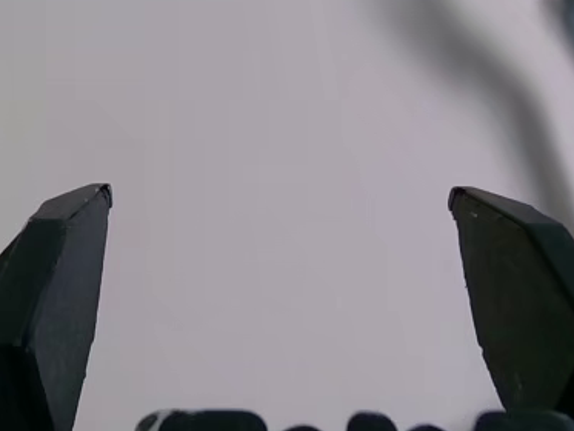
Depth of the surface at (136, 197) from the viewer? Answer in cm. 25
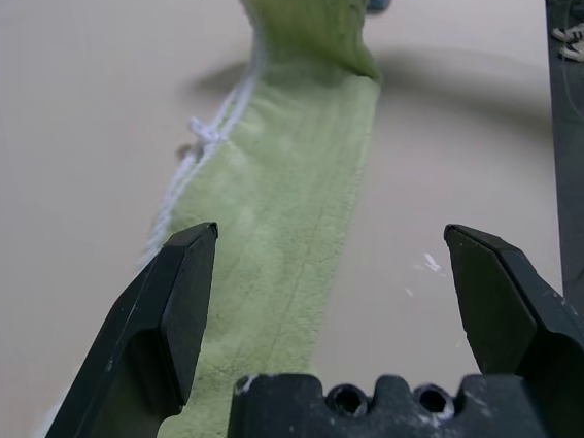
Depth of the surface at (88, 157) from the viewer? Answer in cm. 31
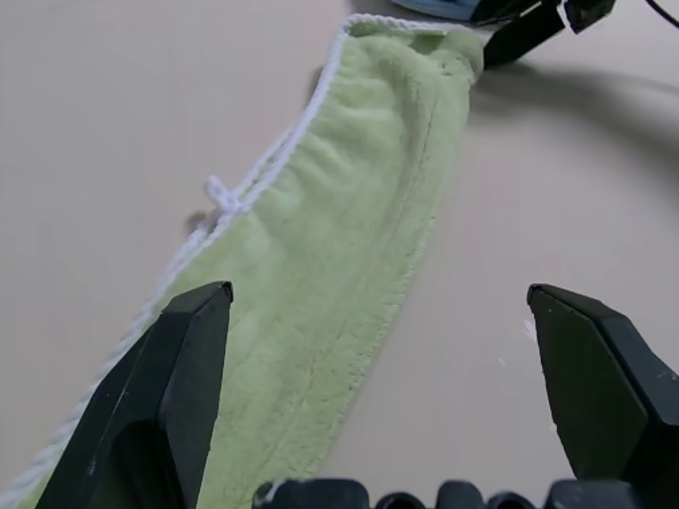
Depth of the surface at (369, 102) from the viewer? Answer in cm. 39
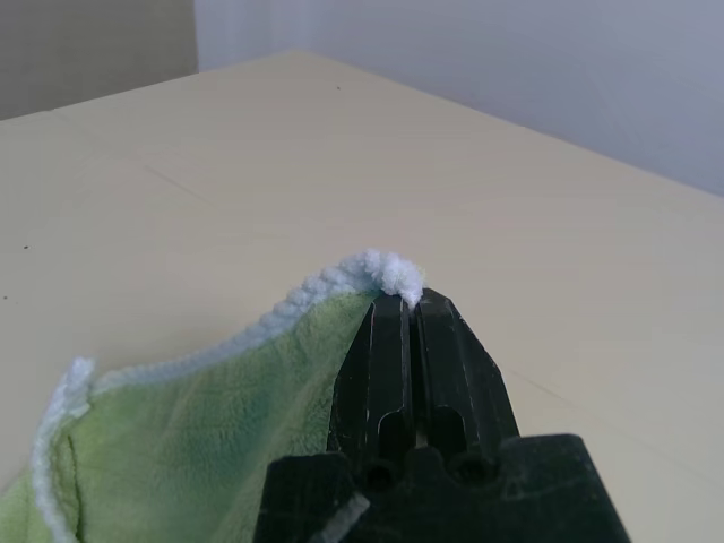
Depth of the surface at (369, 518) from the viewer? Answer in cm. 6
